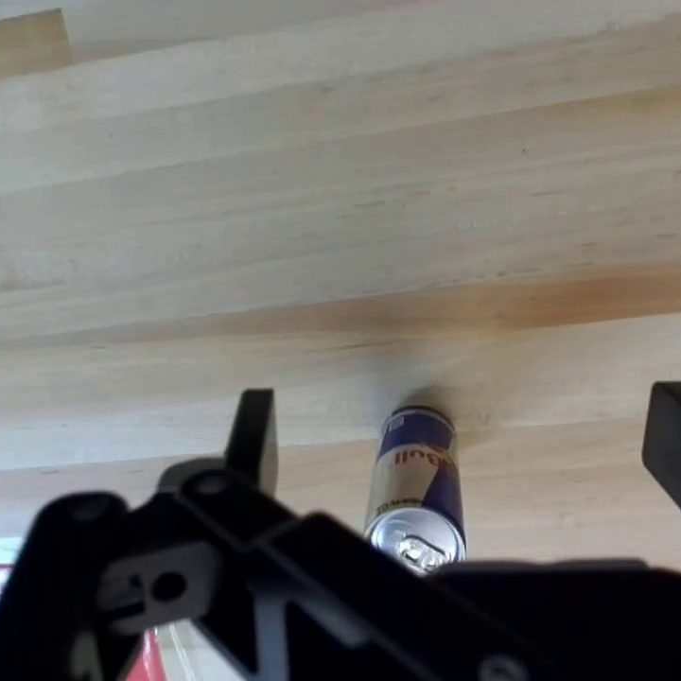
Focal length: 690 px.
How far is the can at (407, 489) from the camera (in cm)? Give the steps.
Actual size ≈ 5.3 cm
Edge pixels: (370, 493), (460, 484)
Size in the image = √((460 - 370)² + (493 - 484)²) = 90 px
Distance from the camera = focal length · actual size / size in the image = 690 · 5.3 / 90 = 40.6 cm
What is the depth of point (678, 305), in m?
0.428
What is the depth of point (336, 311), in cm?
46.1
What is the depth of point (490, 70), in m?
0.406
